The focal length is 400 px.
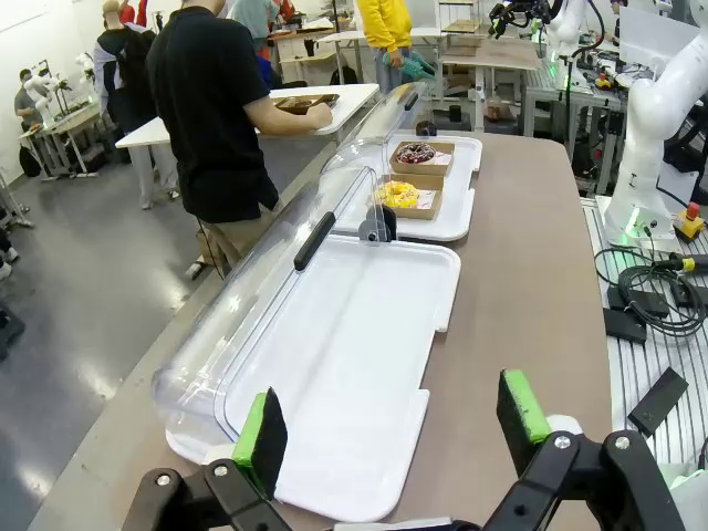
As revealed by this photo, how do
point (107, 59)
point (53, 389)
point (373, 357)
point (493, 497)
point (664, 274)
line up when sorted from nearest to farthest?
point (493, 497) < point (373, 357) < point (664, 274) < point (53, 389) < point (107, 59)

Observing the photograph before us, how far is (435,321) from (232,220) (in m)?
0.662

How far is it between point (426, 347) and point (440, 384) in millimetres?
58

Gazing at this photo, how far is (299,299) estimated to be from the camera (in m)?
0.621

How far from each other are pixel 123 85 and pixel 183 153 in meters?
1.734

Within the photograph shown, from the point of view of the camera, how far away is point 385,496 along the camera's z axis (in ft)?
1.263

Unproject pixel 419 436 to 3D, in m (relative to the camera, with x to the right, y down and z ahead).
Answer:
(0.087, 0.194, 0.449)

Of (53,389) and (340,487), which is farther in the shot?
(53,389)

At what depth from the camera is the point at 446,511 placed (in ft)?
1.228

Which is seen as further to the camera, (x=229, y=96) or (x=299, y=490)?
(x=229, y=96)

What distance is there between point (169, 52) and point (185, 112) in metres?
0.155

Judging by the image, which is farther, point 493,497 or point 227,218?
point 227,218

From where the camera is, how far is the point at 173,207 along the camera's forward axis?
253.5 centimetres

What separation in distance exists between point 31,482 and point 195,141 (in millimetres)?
1406

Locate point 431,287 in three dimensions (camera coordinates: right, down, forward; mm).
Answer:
(137, 21, 642)

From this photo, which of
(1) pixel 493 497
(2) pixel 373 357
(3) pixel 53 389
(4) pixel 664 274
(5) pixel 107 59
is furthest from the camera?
(5) pixel 107 59

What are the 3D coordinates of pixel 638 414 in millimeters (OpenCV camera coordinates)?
(515, 248, 547)

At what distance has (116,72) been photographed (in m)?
2.016

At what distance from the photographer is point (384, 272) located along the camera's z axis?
66.7cm

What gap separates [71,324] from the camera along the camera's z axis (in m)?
1.696

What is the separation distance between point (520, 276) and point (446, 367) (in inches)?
10.31

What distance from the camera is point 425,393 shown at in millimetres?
484

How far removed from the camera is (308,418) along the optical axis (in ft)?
1.500
